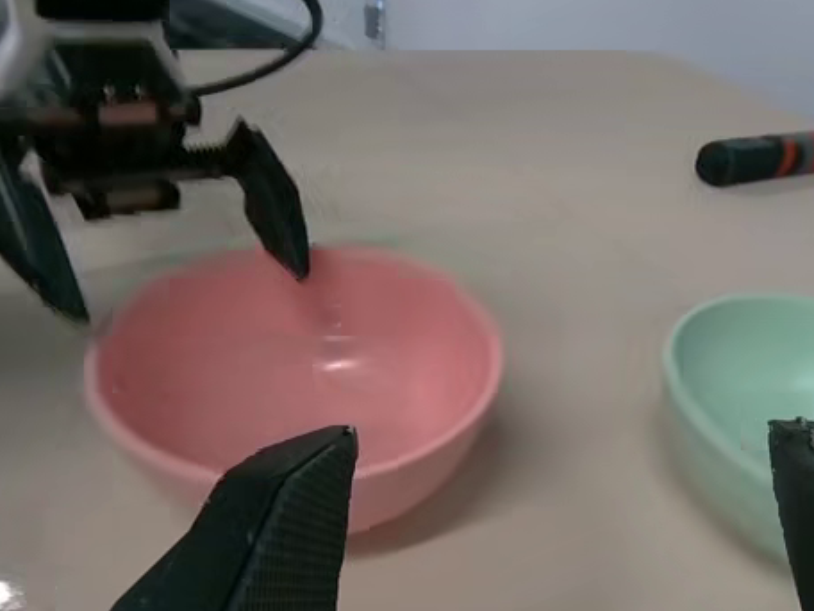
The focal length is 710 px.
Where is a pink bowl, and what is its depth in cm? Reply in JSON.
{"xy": [352, 333], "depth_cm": 29.9}
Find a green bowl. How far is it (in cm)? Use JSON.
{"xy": [748, 359], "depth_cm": 29.8}
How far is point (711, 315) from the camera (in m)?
0.279
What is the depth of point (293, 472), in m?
0.079
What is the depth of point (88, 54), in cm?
23.4
